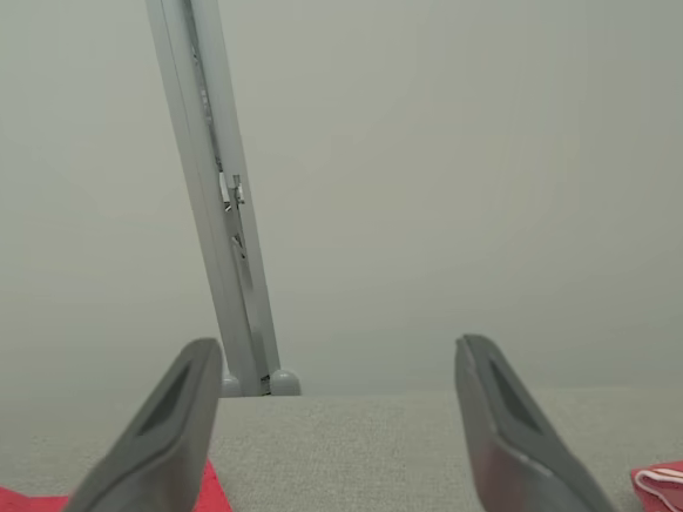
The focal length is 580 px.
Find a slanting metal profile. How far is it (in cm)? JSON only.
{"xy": [193, 47], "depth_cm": 64.9}
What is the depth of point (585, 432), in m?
0.355
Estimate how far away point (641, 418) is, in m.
0.362
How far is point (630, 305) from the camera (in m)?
0.637
